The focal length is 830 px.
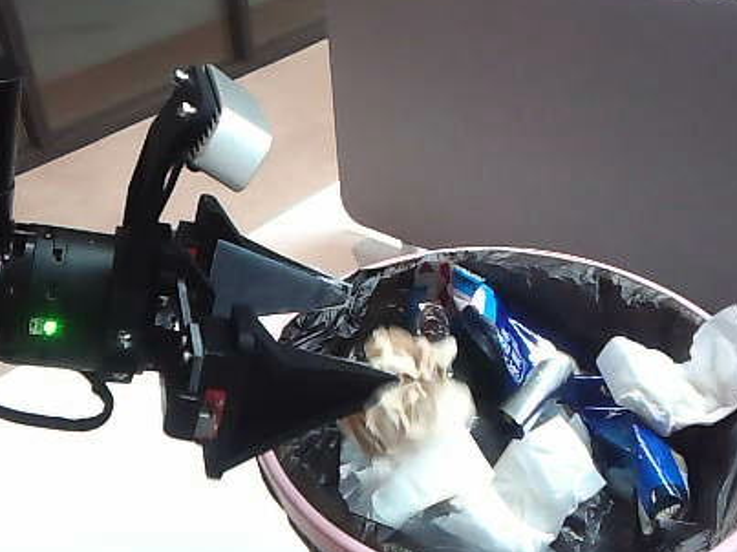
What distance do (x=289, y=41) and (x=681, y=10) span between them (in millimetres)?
3380

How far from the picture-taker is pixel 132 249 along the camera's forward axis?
0.307 meters

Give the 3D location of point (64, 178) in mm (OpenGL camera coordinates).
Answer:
(-1113, 359, -3001)

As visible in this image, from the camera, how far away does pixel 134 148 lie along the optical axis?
3.190 metres

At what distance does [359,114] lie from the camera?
0.938 m

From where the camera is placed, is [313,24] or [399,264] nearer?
[399,264]

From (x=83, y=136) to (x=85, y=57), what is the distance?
29.8cm

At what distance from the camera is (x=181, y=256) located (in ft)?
1.066

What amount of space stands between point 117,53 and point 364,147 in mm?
2599

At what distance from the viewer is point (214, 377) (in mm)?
279

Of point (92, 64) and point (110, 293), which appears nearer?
point (110, 293)

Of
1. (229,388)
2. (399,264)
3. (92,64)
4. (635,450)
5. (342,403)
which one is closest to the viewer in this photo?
(229,388)

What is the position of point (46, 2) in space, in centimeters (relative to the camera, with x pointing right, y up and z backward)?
(-115.4, 98.1, -295.4)

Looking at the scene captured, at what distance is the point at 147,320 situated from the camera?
312mm

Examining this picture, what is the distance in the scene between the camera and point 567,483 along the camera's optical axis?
382 millimetres

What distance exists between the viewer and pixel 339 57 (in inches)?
36.03

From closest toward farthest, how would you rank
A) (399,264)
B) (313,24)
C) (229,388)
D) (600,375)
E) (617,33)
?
(229,388), (600,375), (399,264), (617,33), (313,24)

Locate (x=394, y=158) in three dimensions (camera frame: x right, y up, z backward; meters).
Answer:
(0.028, 0.132, -0.934)

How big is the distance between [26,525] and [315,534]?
1.440 feet

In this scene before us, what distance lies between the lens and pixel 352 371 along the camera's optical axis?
325mm

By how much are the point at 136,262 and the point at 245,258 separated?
0.083 m

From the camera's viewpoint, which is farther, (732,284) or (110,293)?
(732,284)

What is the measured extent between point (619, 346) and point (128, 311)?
240 mm
